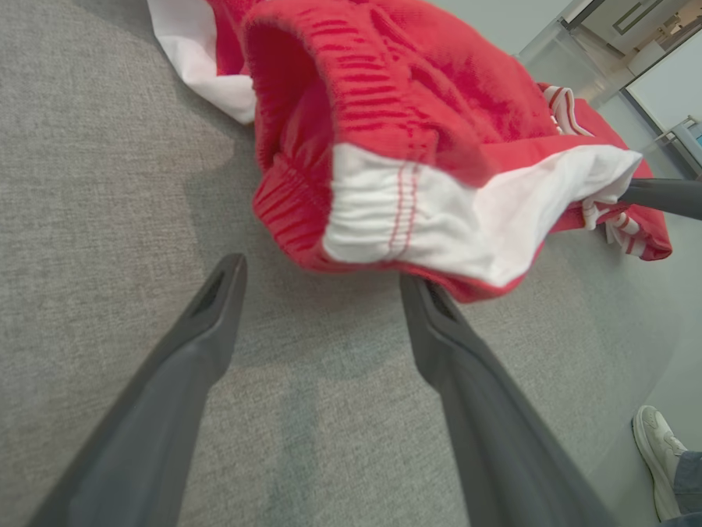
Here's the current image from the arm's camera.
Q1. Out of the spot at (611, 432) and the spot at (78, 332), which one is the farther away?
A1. The spot at (611, 432).

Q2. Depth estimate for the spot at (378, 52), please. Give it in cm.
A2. Roughly 8.0 cm.

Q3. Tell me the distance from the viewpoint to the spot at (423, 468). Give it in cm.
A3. Roughly 15.2 cm.

